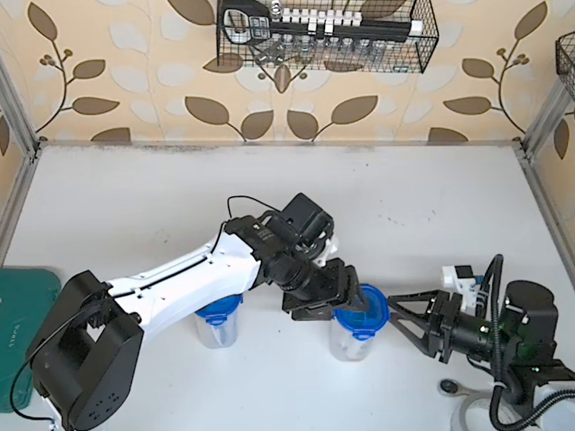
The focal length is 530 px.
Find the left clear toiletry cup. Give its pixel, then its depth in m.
(216, 336), 0.876 m
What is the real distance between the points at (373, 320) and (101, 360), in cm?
45.8
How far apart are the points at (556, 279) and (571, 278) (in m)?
0.03
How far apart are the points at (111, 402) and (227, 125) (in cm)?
81.6
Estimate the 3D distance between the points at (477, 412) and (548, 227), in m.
0.46
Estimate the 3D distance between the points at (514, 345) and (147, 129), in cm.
87.7
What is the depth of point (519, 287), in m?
0.70
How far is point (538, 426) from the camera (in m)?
0.62
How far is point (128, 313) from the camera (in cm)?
48.8
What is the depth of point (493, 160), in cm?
119.8
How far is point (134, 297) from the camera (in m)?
0.51
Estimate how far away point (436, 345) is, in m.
0.76
